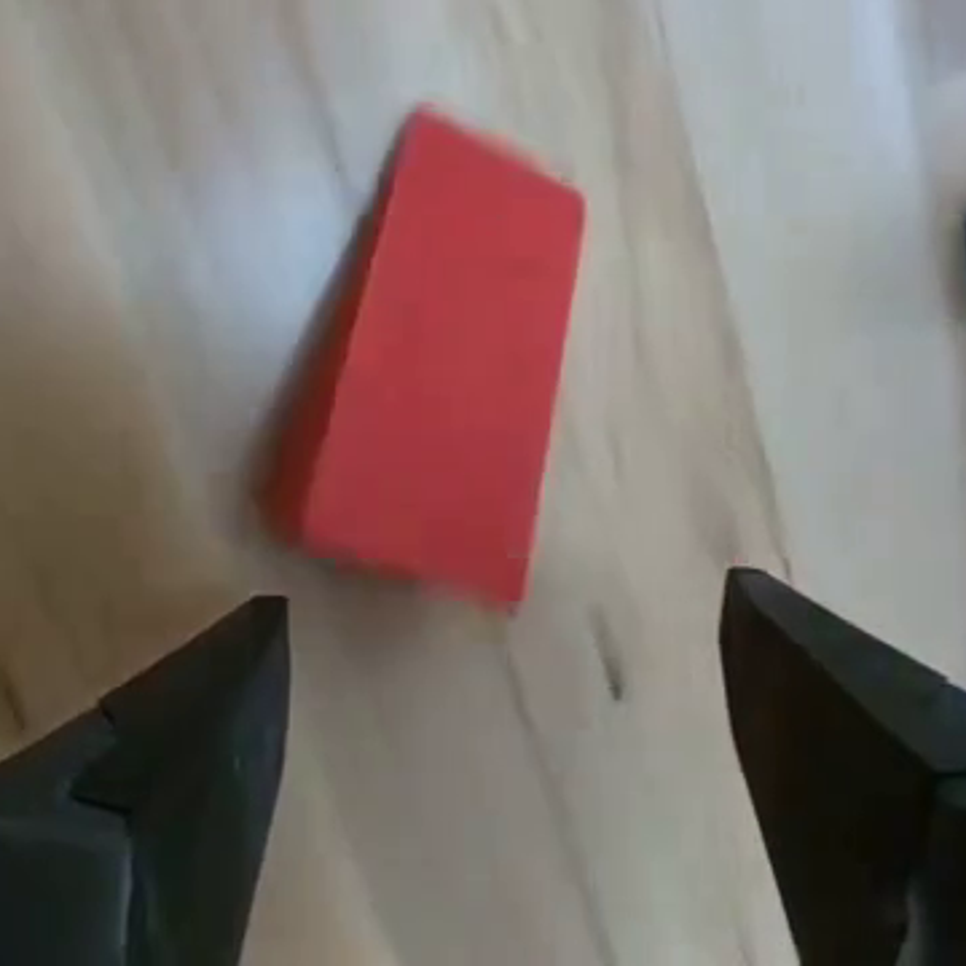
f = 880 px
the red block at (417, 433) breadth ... 0.034 meters
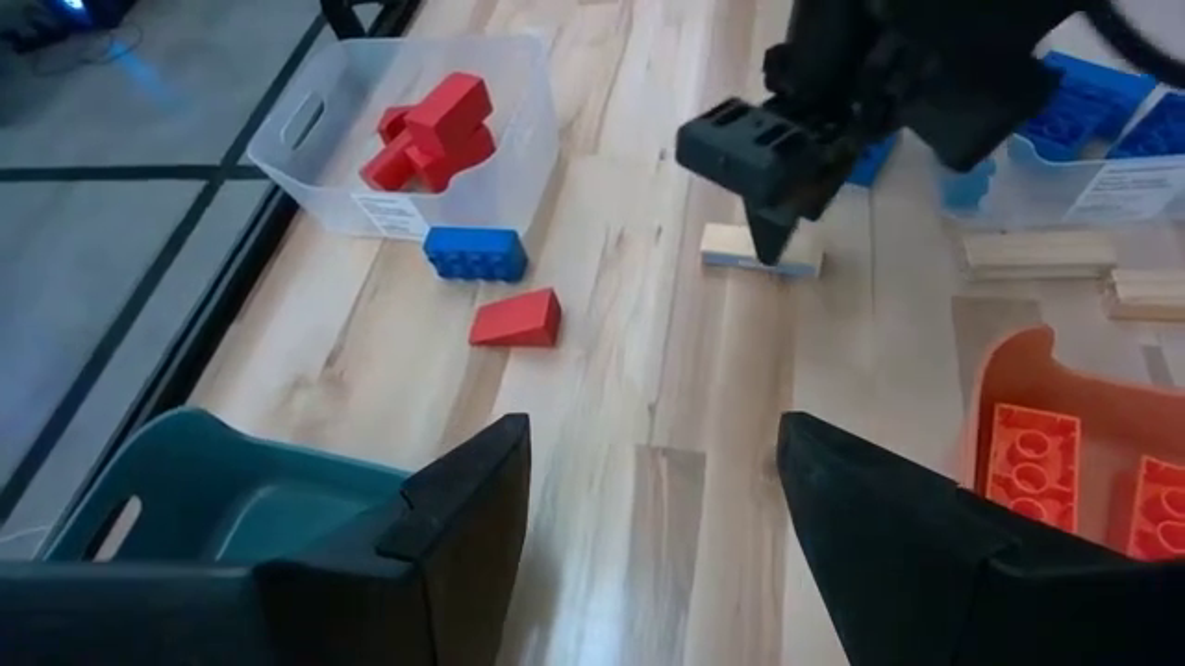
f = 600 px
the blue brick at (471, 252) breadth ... 0.035 meters
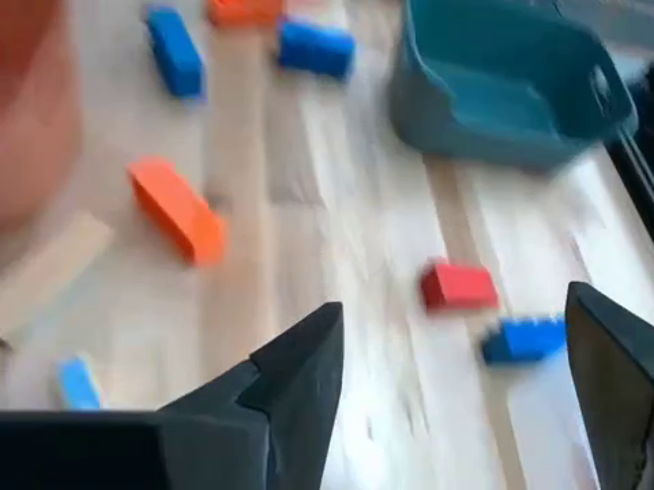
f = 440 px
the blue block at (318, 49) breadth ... 0.035 meters
